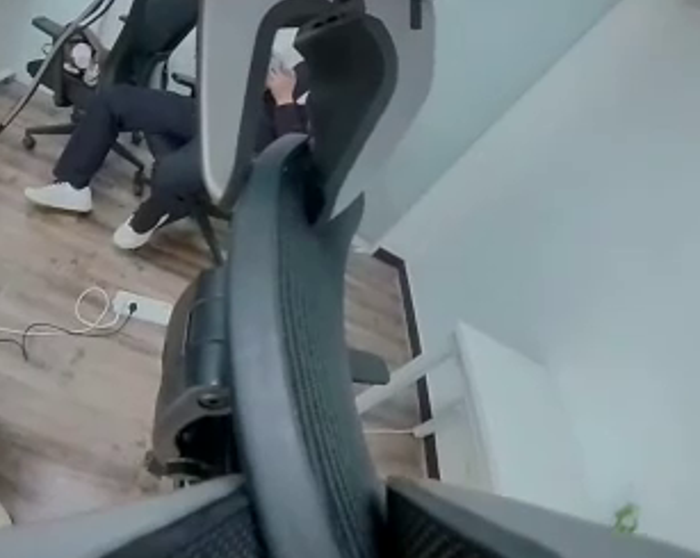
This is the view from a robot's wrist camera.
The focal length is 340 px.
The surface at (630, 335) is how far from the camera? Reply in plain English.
The surface at (630, 335) lies at roughly 1.165 meters from the camera.
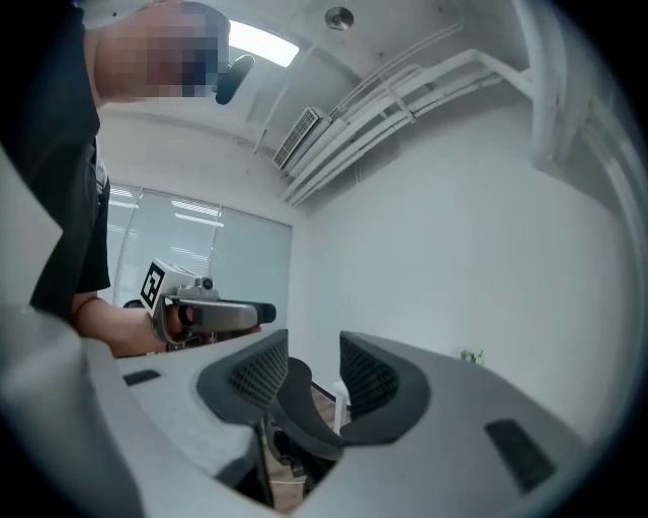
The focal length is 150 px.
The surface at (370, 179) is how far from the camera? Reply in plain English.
The surface at (370, 179) lies at roughly 1.669 meters from the camera.
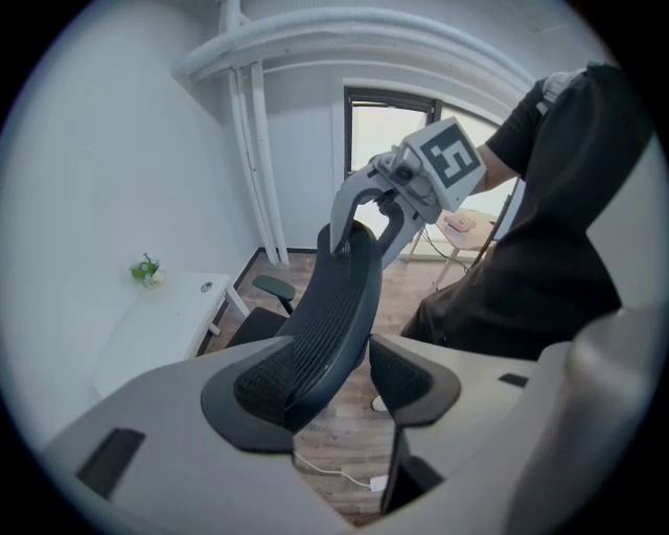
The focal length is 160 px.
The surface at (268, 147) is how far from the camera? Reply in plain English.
The surface at (268, 147) lies at roughly 1.130 meters from the camera.
